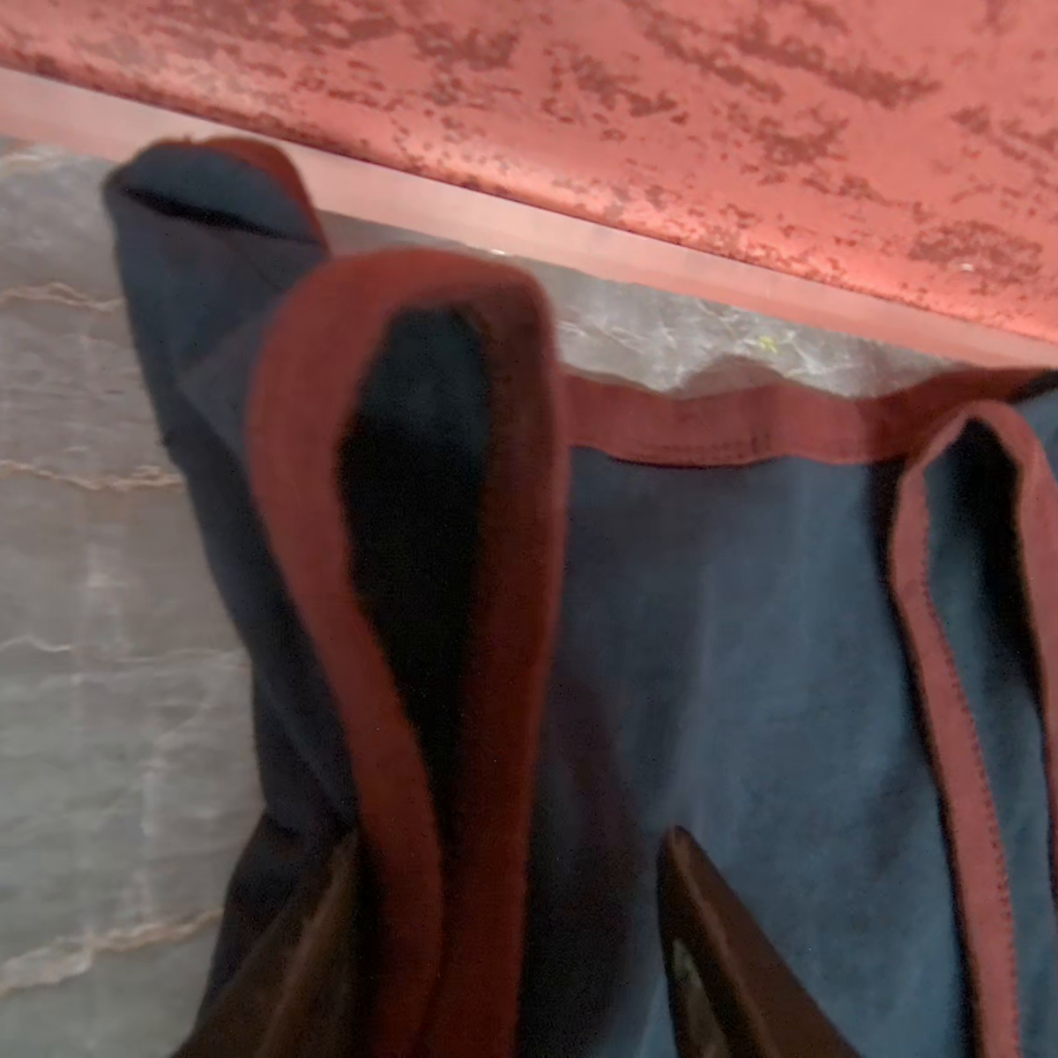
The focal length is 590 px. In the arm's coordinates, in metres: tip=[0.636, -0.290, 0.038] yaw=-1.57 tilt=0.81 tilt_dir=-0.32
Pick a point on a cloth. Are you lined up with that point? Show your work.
Cloth: pixel (599, 611)
Going straight down, the gripper lands at: (490, 841)
Error right in the picture ≈ 0.023 m
Error up in the picture ≈ 0.040 m
Picture right, in the arm's axes = (cos(yaw), sin(yaw)) = (cos(-1.57), sin(-1.57)) = (0.001, -1.000)
Picture up, in the arm's axes = (-sin(yaw), cos(yaw)) = (1.000, 0.001)
Move = error right × picture right + error up × picture up = 0.023 × (0.001, -1.000) + 0.040 × (1.000, 0.001) = (0.040, -0.023) m
Goal = tip + move = (0.636, -0.290) + (0.040, -0.023) = (0.676, -0.313) m
Distance to move = √(0.040² + (-0.023)²) = 0.046 m
Lined up (within 0.02 m)? 0.046 ≥ 0.02, so no
